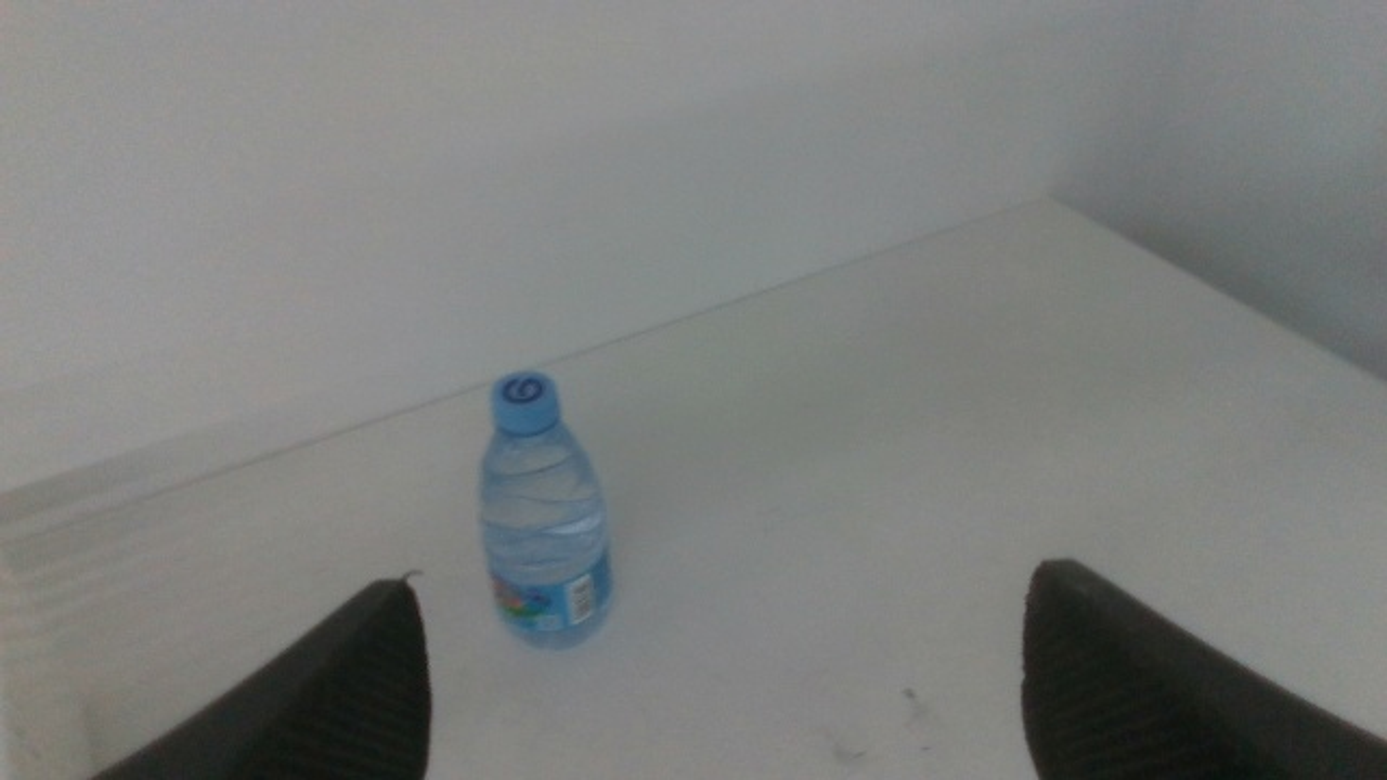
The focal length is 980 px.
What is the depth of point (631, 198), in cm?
68.1
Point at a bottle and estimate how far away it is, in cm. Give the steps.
Location: (542, 490)
Opposite edges: (482, 516), (603, 504)
Apparent span = √((603 - 482)² + (516 - 504)²) = 122 px
True span ≈ 5.9 cm
Depth = focal length · true span / apparent span = 980 · 5.9 / 122 = 47.4 cm
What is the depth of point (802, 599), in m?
0.559
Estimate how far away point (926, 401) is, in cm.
69.0
